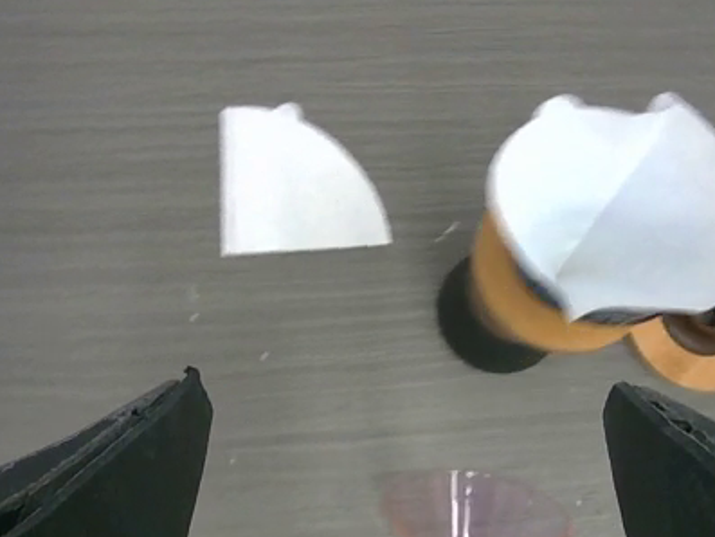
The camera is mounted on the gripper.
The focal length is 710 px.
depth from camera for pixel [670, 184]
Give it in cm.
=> 29 centimeters.
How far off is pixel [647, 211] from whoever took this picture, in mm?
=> 289 millimeters.
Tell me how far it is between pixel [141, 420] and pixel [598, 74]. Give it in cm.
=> 53 centimeters.
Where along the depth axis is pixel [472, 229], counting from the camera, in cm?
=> 52 centimeters.
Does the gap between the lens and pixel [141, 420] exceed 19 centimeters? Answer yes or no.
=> No.
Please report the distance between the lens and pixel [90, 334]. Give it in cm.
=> 50 centimeters.
